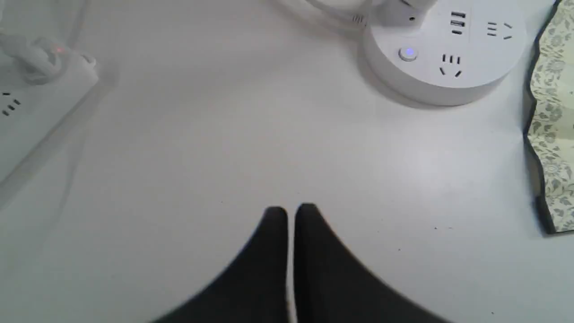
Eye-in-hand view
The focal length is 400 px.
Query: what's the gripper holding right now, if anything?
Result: nothing that i can see
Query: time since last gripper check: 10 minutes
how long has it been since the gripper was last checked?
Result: 10 minutes
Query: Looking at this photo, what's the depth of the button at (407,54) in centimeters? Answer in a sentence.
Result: The button at (407,54) lies at roughly 36.3 centimeters from the camera.
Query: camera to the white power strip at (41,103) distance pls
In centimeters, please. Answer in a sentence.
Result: The camera depth at the white power strip at (41,103) is 35.6 centimeters.
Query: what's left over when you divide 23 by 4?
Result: 3
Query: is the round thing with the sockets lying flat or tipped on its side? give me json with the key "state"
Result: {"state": "lying flat"}
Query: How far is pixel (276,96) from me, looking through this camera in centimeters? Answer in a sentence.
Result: From the lens, pixel (276,96) is about 38.8 centimeters away.
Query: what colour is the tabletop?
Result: white or pale grey
